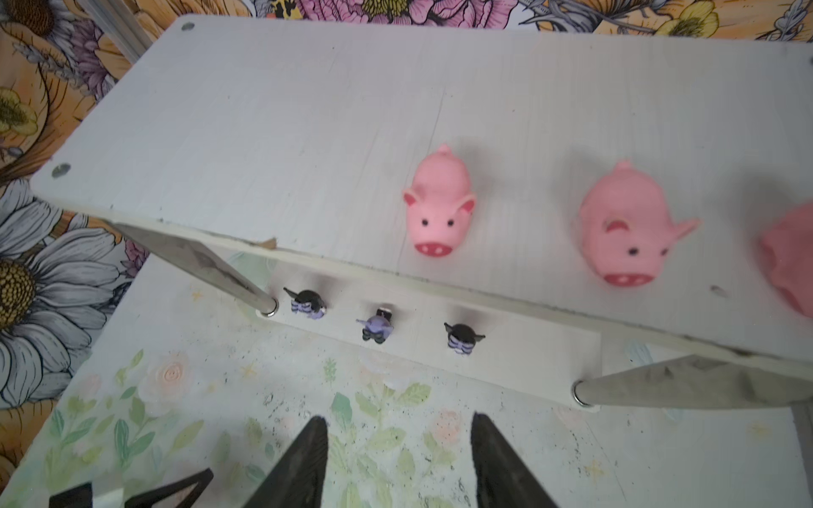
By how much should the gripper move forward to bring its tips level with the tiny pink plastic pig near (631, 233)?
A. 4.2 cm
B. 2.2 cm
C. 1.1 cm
A. 4.2 cm
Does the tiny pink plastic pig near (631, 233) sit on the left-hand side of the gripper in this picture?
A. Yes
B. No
B. No
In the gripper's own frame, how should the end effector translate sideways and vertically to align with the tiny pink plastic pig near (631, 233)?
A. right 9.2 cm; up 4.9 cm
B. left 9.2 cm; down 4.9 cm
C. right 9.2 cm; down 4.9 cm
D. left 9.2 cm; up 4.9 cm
A. right 9.2 cm; up 4.9 cm
